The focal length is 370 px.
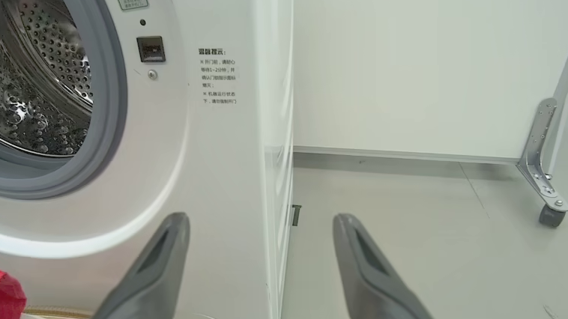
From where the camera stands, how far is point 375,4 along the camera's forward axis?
74.6 cm

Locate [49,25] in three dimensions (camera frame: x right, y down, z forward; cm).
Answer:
(-39.8, -22.9, 59.9)

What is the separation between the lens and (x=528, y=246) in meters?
0.736

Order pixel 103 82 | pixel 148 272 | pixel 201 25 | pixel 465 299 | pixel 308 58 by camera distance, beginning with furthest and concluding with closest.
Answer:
pixel 308 58 > pixel 465 299 > pixel 103 82 > pixel 201 25 > pixel 148 272

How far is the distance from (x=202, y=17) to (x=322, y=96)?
62.1cm

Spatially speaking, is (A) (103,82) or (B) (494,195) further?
(B) (494,195)

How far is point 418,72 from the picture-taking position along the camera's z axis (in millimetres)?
809

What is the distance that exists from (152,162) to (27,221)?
19.2 cm

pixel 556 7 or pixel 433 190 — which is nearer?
pixel 556 7

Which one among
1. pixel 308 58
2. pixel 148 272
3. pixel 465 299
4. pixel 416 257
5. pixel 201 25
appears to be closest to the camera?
pixel 148 272

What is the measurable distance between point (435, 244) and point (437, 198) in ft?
0.527

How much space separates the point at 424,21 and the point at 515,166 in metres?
0.480

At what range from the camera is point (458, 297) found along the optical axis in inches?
24.56

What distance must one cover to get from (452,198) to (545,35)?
362 millimetres

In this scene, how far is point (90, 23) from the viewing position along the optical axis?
0.900 ft

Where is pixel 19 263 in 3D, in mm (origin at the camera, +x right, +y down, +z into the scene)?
(-319, 125, 403)

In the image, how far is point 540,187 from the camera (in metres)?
0.818

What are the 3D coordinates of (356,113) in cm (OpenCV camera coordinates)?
(16.3, -10.4, 87.4)

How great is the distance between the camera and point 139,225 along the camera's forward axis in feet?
1.184

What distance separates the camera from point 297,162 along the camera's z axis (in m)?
0.999

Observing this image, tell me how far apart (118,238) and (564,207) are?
821 millimetres

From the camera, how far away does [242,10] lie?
25.4 cm

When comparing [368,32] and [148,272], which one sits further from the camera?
[368,32]
